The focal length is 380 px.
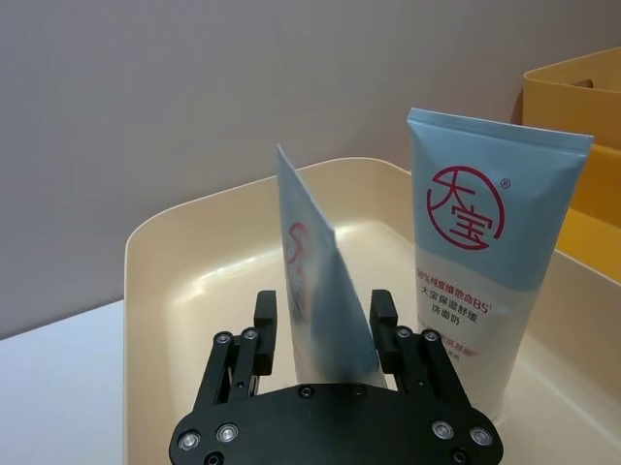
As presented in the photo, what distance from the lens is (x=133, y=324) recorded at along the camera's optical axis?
23.8cm

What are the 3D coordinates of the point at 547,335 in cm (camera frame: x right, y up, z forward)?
(15.3, -6.5, 24.4)

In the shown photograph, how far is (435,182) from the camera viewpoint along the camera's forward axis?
0.564 ft

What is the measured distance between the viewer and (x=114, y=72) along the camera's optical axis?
0.29 metres

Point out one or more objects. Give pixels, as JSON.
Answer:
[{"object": "tall light-blue-and-white squeeze tube", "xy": [312, 252]}]

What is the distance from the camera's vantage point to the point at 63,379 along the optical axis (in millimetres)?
301

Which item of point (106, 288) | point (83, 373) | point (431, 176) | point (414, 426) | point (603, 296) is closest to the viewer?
point (414, 426)

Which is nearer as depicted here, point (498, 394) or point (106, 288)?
point (498, 394)

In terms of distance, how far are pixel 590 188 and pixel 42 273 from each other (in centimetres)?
51.8

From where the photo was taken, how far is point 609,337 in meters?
0.20

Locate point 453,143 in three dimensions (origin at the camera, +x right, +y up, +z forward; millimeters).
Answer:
(60, 38, 160)

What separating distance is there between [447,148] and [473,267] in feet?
0.18

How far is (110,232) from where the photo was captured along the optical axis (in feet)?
1.13

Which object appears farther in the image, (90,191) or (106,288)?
(106,288)

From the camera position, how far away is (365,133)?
398 millimetres

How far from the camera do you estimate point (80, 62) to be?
27.9 cm

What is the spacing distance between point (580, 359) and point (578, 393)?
0.80 inches

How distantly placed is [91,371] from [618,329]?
36.0cm
